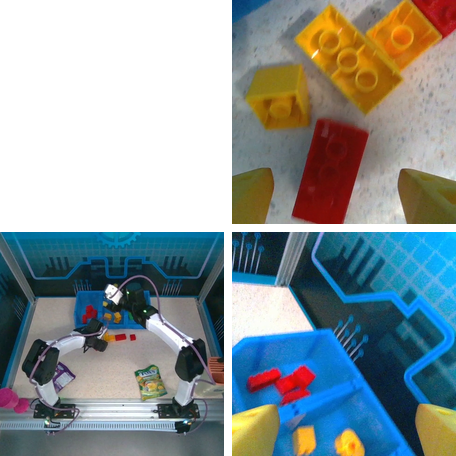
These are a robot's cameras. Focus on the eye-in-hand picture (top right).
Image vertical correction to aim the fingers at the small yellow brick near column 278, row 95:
up
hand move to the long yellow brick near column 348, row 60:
1 centimeter to the right, then 5 centimeters up, then 5 centimeters forward
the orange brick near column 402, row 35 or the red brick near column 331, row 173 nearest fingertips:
the red brick
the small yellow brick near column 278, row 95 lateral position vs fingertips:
3 centimeters to the left
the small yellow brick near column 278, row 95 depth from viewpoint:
10 centimeters
